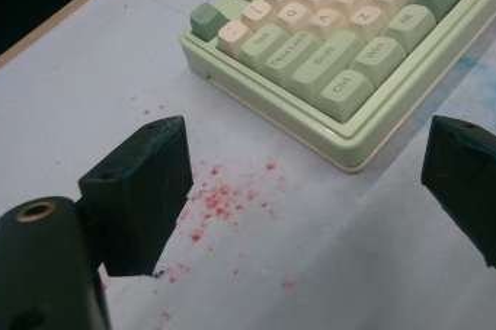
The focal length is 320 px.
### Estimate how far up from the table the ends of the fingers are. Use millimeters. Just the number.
45

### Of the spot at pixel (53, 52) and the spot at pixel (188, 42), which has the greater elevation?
spot at pixel (188, 42)

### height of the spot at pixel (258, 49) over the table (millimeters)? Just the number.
32

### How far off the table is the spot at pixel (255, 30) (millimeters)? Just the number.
30

